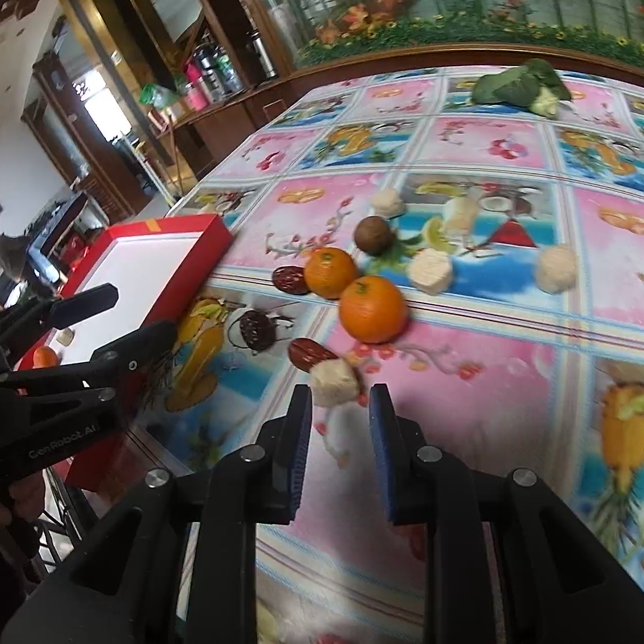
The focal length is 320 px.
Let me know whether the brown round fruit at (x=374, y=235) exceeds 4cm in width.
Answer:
No.
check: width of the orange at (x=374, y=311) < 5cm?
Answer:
Yes.
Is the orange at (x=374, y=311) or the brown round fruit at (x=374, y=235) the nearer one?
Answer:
It's the orange.
